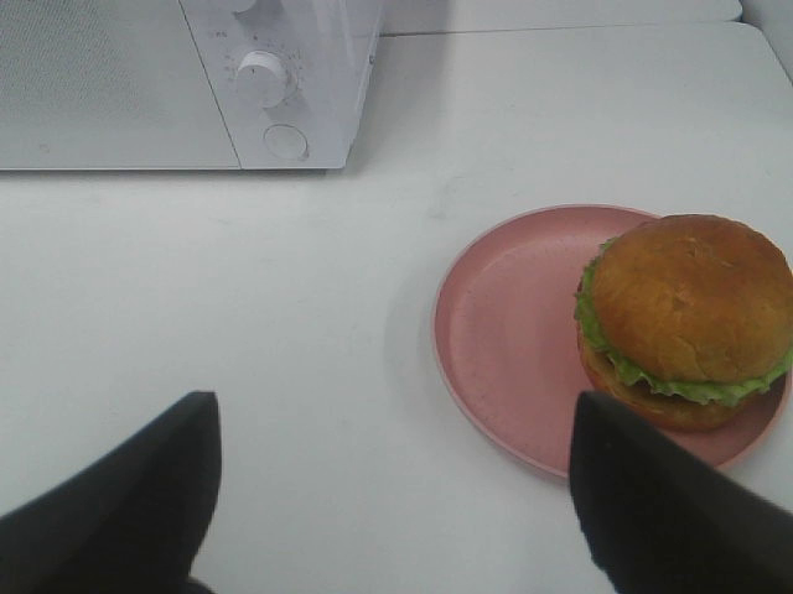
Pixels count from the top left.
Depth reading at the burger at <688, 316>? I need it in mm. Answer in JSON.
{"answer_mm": 308}

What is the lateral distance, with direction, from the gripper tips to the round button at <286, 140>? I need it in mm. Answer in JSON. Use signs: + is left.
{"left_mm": 82}

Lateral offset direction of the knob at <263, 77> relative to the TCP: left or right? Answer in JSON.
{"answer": "left"}

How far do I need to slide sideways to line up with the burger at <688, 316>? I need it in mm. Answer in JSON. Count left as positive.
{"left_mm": -148}

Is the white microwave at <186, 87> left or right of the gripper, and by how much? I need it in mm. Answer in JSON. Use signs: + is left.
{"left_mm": 154}

